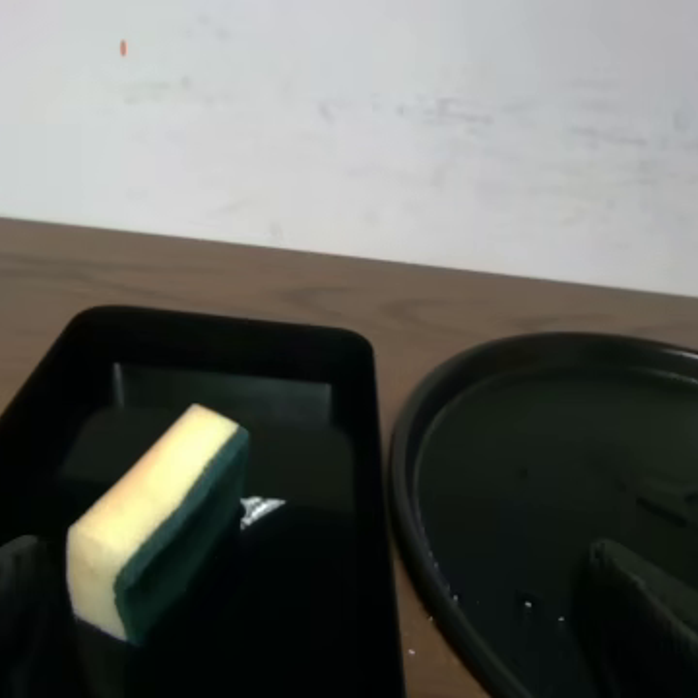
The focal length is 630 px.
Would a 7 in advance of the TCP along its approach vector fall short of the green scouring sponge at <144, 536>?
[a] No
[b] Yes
[a] No

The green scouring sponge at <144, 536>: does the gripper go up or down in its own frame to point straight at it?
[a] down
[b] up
[a] down

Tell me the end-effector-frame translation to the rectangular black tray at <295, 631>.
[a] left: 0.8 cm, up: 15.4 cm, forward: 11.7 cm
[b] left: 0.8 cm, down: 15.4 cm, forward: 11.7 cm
[b] left: 0.8 cm, down: 15.4 cm, forward: 11.7 cm

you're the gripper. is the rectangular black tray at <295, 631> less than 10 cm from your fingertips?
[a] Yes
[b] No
[b] No

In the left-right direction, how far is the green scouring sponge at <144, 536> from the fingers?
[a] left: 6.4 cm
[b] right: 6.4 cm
[a] left: 6.4 cm

